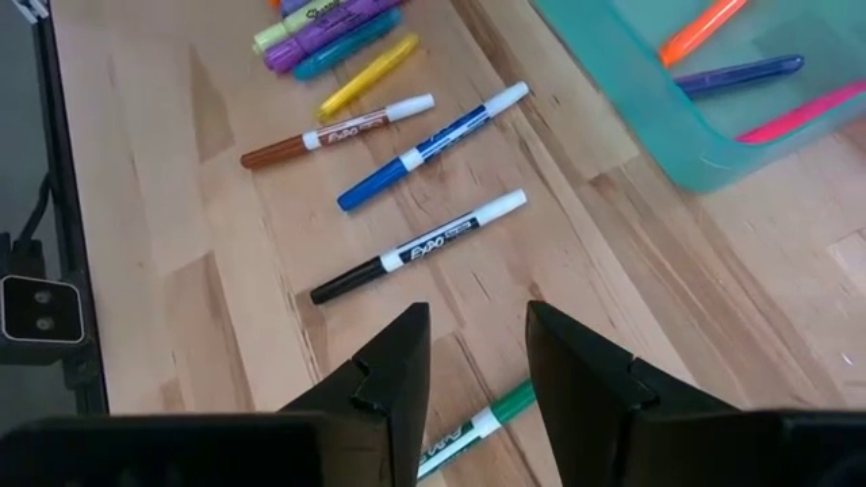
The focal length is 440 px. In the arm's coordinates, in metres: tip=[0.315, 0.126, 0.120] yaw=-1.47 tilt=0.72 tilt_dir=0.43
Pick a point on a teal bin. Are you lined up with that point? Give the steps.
Teal bin: at (614, 31)
Where the gripper would land if lowered vertically: (531, 354)
Gap right in the picture ≈ 0.054 m
Gap up in the picture ≈ 0.144 m
Picture right, in the arm's axes = (cos(yaw), sin(yaw)) = (cos(-1.47), sin(-1.47)) = (0.101, -0.995)
Picture up, in the arm's axes = (-sin(yaw), cos(yaw)) = (0.995, 0.101)
Move = gap right * picture right + gap up * picture up = 0.054 * (0.101, -0.995) + 0.144 * (0.995, 0.101) = (0.149, -0.039) m
New position = tip + move = (0.315, 0.126) + (0.149, -0.039) = (0.464, 0.087) m
Length of the move = sqrt(0.149^2 + (-0.039)^2) = 0.154 m
Lined up (within 0.02 m)? 0.154 >= 0.02, so no
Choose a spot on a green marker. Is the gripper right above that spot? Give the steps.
Green marker: at (494, 417)
Where the gripper would land if lowered vertically: (531, 354)
Gap right in the picture ≈ -0.019 m
Gap up in the picture ≈ -0.030 m
Picture right, in the arm's axes = (cos(yaw), sin(yaw)) = (cos(-1.47), sin(-1.47)) = (0.101, -0.995)
Picture up, in the arm's axes = (-sin(yaw), cos(yaw)) = (0.995, 0.101)
Move = gap right * picture right + gap up * picture up = -0.019 * (0.101, -0.995) + (-0.030) * (0.995, 0.101) = (-0.032, 0.016) m
New position = tip + move = (0.315, 0.126) + (-0.032, 0.016) = (0.283, 0.142) m
Length of the move = sqrt((-0.032)^2 + 0.016^2) = 0.036 m
Lined up (within 0.02 m)? 0.036 >= 0.02, so no
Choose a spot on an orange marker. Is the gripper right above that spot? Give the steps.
Orange marker: at (690, 38)
Where the gripper would land if lowered vertically: (531, 354)
Gap right in the picture ≈ 0.103 m
Gap up in the picture ≈ 0.175 m
Picture right, in the arm's axes = (cos(yaw), sin(yaw)) = (cos(-1.47), sin(-1.47)) = (0.101, -0.995)
Picture up, in the arm's axes = (-sin(yaw), cos(yaw)) = (0.995, 0.101)
Move = gap right * picture right + gap up * picture up = 0.103 * (0.101, -0.995) + 0.175 * (0.995, 0.101) = (0.185, -0.085) m
New position = tip + move = (0.315, 0.126) + (0.185, -0.085) = (0.500, 0.041) m
Length of the move = sqrt(0.185^2 + (-0.085)^2) = 0.204 m
Lined up (within 0.02 m)? 0.204 >= 0.02, so no
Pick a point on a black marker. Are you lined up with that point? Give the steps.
Black marker: at (383, 264)
Where the gripper would land if lowered vertically: (531, 354)
Gap right in the picture ≈ -0.078 m
Gap up in the picture ≈ 0.050 m
Picture right, in the arm's axes = (cos(yaw), sin(yaw)) = (cos(-1.47), sin(-1.47)) = (0.101, -0.995)
Picture up, in the arm's axes = (-sin(yaw), cos(yaw)) = (0.995, 0.101)
Move = gap right * picture right + gap up * picture up = -0.078 * (0.101, -0.995) + 0.050 * (0.995, 0.101) = (0.042, 0.083) m
New position = tip + move = (0.315, 0.126) + (0.042, 0.083) = (0.357, 0.209) m
Length of the move = sqrt(0.042^2 + 0.083^2) = 0.093 m
Lined up (within 0.02 m)? 0.093 >= 0.02, so no
